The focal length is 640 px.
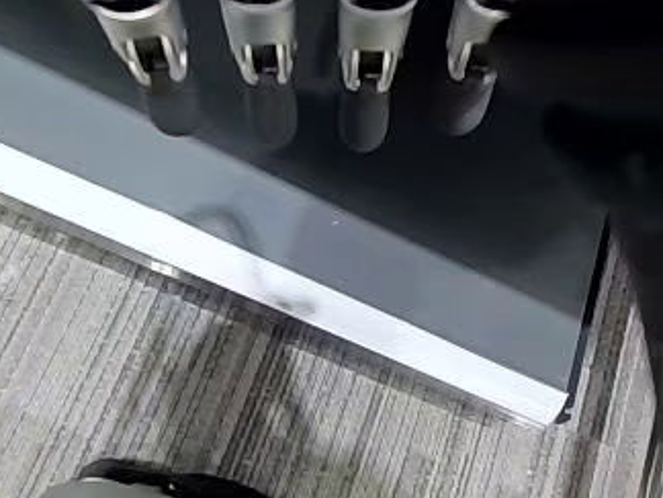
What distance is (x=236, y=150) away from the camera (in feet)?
1.549

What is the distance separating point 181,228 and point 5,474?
0.847 feet

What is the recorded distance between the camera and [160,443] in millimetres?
555

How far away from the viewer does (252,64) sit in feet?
0.600

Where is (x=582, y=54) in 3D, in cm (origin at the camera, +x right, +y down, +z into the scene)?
(2.5, -1.9, 6.3)

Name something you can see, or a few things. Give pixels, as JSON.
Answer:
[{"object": "shelf", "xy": [101, 191]}]

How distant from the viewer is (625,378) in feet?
2.317

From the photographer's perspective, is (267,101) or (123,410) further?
(123,410)

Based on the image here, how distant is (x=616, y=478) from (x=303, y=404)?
0.361 metres

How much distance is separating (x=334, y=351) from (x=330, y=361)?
1.1 cm

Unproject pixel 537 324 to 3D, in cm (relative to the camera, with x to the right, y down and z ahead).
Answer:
(16.9, 6.3, 51.6)

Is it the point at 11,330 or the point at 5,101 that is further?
the point at 11,330

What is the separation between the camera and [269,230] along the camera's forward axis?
0.469 meters

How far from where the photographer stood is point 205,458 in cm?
56.3

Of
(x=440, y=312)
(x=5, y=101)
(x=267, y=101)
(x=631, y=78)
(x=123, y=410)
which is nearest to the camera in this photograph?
(x=631, y=78)

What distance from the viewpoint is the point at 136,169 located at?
45.0cm

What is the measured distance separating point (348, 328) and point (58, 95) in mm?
257

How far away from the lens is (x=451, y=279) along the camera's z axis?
502 mm
